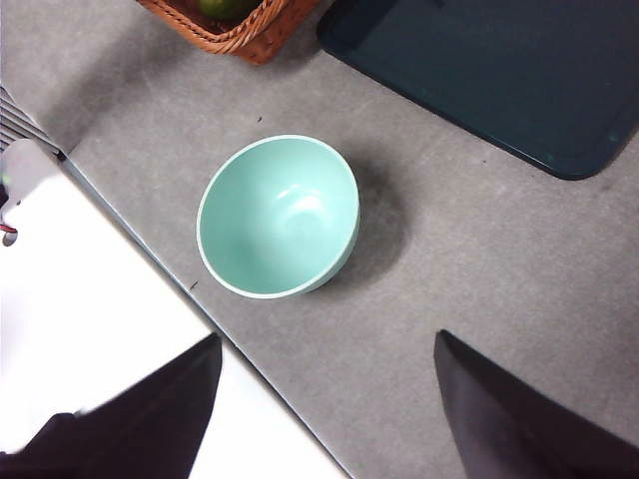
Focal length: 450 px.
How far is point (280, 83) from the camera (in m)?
0.411
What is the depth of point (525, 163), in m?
0.321
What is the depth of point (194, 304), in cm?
37.3
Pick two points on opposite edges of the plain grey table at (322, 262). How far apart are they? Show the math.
Physical size ~ 32.1 cm
Edge pixels: (322, 52), (322, 442)
Size in the image = 442 - 52 = 390 px
